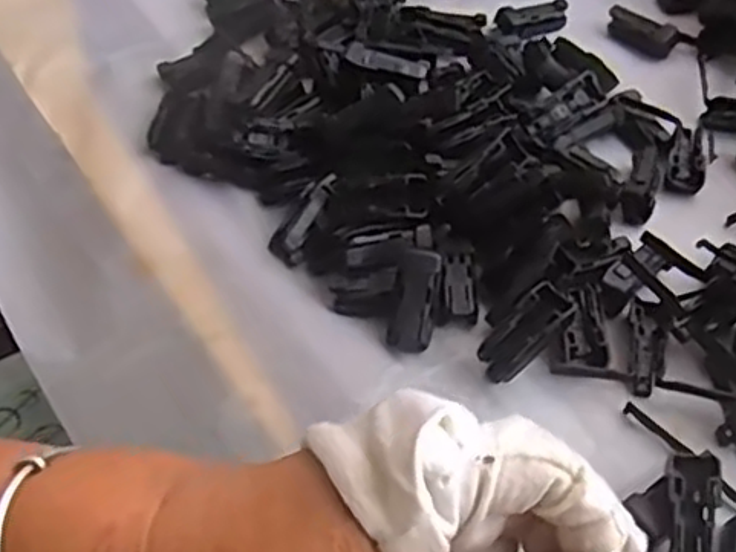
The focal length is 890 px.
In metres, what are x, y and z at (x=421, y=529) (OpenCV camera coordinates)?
(0.014, 0.064, 0.225)

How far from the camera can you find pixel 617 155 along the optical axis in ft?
1.618

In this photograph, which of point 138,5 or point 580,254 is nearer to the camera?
point 580,254

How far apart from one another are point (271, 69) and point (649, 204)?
0.705 feet

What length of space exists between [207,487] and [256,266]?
192 mm

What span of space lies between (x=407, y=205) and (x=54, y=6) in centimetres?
29.3

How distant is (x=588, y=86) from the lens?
0.491 metres

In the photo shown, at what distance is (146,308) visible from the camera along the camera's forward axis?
434 millimetres

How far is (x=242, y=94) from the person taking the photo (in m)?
0.483

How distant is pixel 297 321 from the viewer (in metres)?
0.419

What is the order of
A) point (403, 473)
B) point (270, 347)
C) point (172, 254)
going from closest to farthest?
point (403, 473) → point (270, 347) → point (172, 254)

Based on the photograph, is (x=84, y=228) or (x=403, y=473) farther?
(x=84, y=228)

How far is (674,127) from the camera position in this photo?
0.488m

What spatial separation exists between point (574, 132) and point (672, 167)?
0.189ft

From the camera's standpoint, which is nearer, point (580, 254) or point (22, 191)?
point (580, 254)

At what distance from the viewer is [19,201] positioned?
0.487 metres

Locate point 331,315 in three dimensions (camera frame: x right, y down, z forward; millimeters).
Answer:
(-16, 19, 422)

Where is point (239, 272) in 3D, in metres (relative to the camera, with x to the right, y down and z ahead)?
(-0.060, -0.002, 0.439)

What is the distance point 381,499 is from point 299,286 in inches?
8.68

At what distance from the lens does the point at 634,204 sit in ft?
1.494

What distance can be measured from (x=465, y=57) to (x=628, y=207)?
150mm

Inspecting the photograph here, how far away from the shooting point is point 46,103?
52.1 centimetres

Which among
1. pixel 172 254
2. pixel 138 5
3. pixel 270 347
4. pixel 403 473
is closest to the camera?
pixel 403 473
